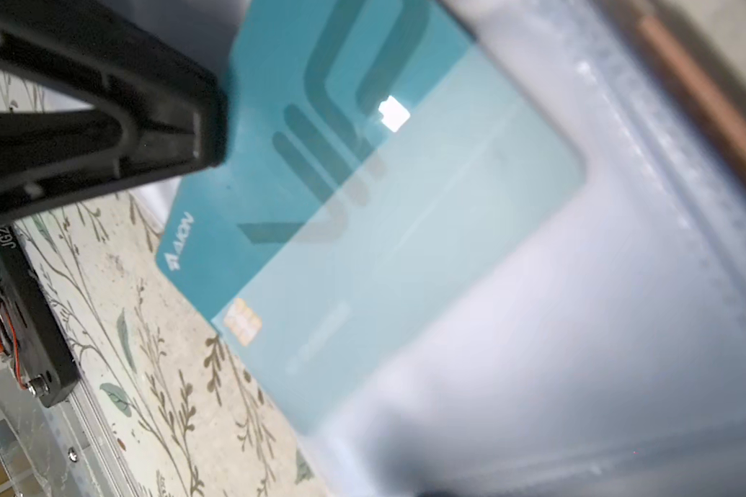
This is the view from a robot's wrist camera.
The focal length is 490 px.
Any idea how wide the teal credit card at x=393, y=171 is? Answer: About 5.6 cm across.
